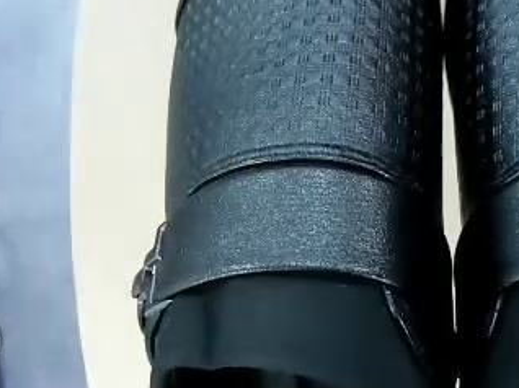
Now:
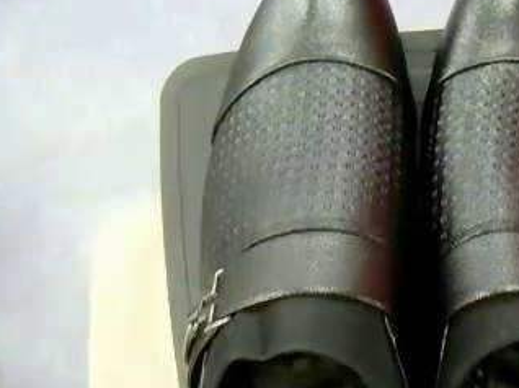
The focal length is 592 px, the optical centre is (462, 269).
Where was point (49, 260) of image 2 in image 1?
[48, 6]
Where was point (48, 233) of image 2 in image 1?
out of view
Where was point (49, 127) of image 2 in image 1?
out of view
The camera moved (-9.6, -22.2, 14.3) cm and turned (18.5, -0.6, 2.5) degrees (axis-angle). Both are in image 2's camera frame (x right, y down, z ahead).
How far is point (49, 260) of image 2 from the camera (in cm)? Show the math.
Match in image 1: (48, 6)
Lens distortion: too large to triangulate
Depth ≈ 126.0 cm
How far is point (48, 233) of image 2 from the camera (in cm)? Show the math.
Match in image 1: out of view, so can't triangulate
Depth ≈ 127.7 cm
